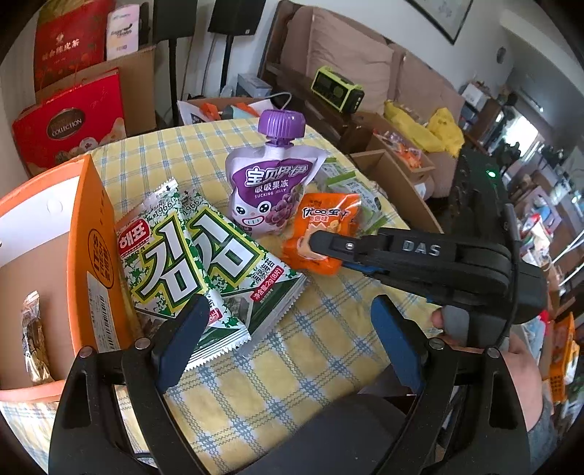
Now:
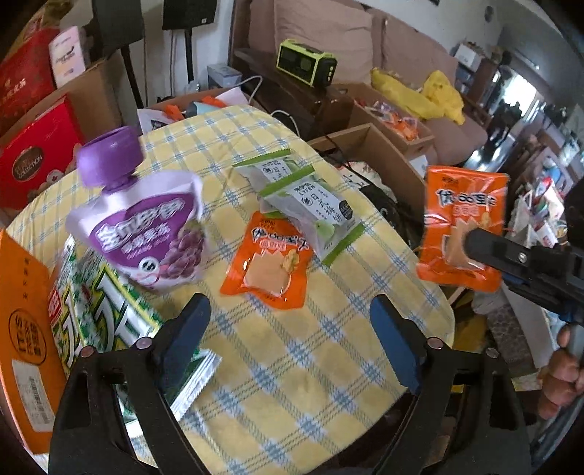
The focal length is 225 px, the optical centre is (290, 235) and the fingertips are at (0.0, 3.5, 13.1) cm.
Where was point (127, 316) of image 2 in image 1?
[230, 247]
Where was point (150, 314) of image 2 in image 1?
[256, 244]
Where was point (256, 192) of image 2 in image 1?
[318, 181]
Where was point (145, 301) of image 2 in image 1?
[249, 237]
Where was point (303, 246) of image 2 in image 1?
[344, 216]
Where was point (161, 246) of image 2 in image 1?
[278, 195]
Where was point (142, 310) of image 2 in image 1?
[248, 242]
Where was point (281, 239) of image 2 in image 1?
[325, 212]
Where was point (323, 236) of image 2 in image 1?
[367, 216]
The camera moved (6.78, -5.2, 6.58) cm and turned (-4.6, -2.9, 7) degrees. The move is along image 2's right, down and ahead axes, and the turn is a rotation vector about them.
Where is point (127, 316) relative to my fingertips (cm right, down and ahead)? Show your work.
Match in image 1: (230, 247)
Lens distortion: too large to triangulate
Estimated depth ≈ 11.1 cm
Right of the camera ≈ -10.5 cm
Down from the camera ≈ 5.3 cm
From the fingertips = (right, down, depth) − fingertips = (-10.5, 5.3, 11.1) − (0.0, 3.5, 13.1) = (-10.5, 1.8, -2.0) cm
Between the fingers? no
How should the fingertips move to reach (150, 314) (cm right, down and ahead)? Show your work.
Match in image 1: (256, 244)
Lens distortion: too large to triangulate
Estimated depth ≈ 11.2 cm
Right of the camera ≈ -8.5 cm
Down from the camera ≈ 4.8 cm
From the fingertips = (right, down, depth) − fingertips = (-8.5, 4.8, 11.2) − (0.0, 3.5, 13.1) = (-8.5, 1.3, -1.9) cm
Between the fingers? no
